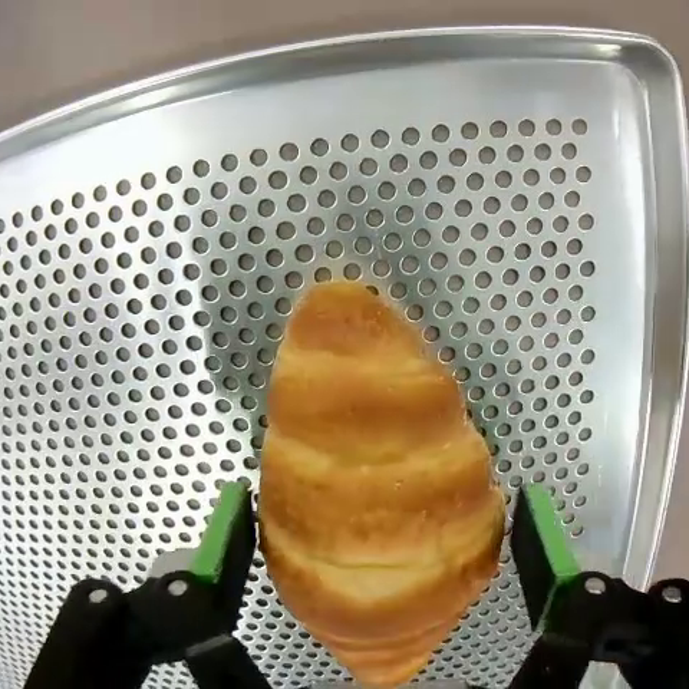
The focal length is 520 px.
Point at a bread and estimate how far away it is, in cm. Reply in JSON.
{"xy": [383, 501], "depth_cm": 10.9}
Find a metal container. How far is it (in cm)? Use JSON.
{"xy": [125, 247], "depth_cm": 13.6}
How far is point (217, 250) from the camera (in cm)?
13.8
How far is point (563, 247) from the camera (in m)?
0.142
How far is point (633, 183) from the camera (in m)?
0.136
